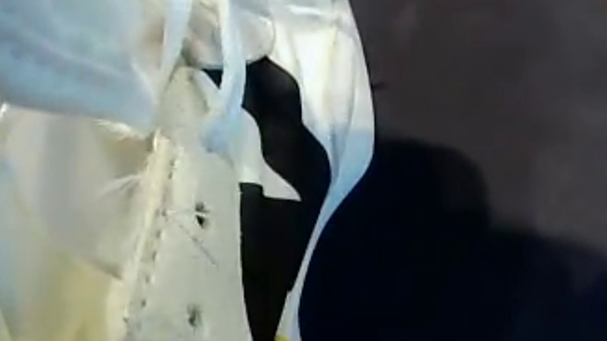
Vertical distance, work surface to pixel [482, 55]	0.0cm
